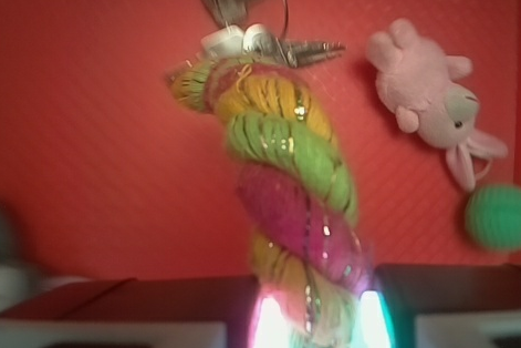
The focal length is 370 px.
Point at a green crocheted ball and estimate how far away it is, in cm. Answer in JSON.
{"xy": [502, 212], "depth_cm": 20.0}
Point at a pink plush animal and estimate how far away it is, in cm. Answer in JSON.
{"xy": [416, 85], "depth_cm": 19.4}
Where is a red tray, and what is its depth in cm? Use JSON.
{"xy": [116, 180], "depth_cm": 19.1}
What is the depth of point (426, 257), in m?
0.223
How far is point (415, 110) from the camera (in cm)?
19.8
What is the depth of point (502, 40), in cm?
22.6
